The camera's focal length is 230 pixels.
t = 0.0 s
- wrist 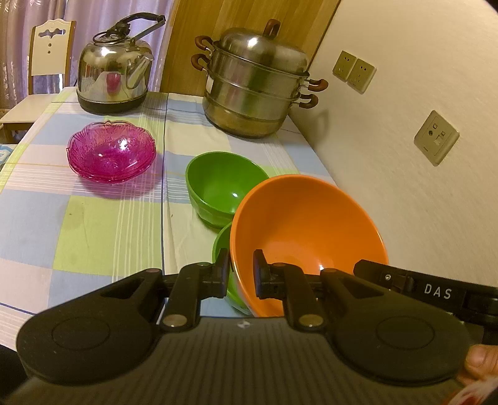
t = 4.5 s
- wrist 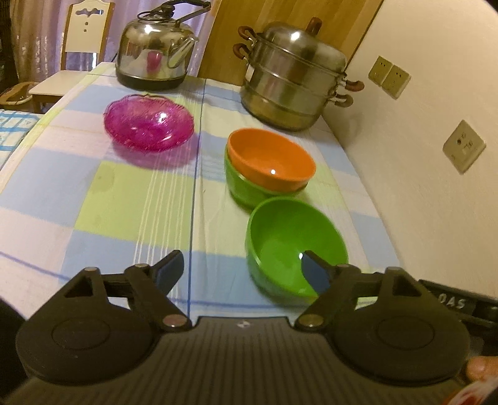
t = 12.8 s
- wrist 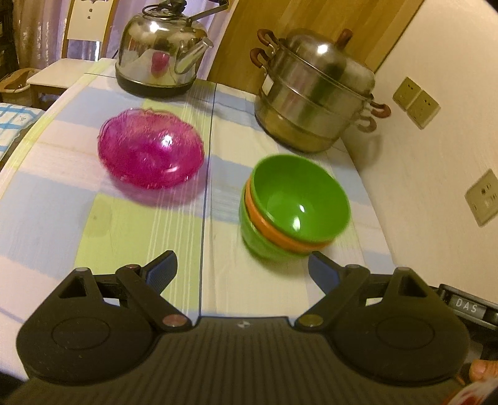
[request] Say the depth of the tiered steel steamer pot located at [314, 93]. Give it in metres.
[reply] Along the camera's viewing axis, the tiered steel steamer pot located at [314, 93] is 0.455 meters out.
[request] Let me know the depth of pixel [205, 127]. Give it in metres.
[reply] The distance between the lens and pixel [205, 127] is 0.508 meters.
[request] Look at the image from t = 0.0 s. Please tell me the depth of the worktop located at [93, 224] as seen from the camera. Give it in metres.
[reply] The z-distance from the camera to the worktop located at [93, 224] is 0.320 meters.
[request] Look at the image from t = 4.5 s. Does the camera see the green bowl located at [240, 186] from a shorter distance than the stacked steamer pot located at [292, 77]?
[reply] yes
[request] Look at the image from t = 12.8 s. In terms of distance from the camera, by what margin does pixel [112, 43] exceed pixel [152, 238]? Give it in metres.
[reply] The distance from the camera to pixel [112, 43] exceeds that to pixel [152, 238] by 0.804 meters.
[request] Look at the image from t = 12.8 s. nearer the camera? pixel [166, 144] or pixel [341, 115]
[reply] Between pixel [166, 144] and pixel [341, 115], the one closer to the camera is pixel [166, 144].
